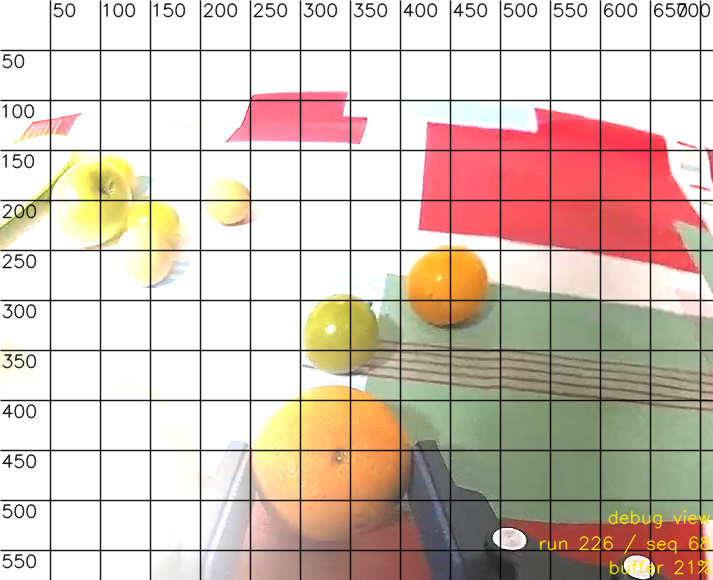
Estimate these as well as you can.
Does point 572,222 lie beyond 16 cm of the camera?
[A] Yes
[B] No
[A] Yes

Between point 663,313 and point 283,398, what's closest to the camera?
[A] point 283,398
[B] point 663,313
[A] point 283,398

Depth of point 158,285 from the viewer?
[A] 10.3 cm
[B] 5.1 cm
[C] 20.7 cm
[C] 20.7 cm

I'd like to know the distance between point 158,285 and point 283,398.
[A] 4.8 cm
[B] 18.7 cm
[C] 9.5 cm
[C] 9.5 cm

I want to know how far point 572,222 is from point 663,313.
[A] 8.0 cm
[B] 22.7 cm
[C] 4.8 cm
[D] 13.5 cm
[A] 8.0 cm

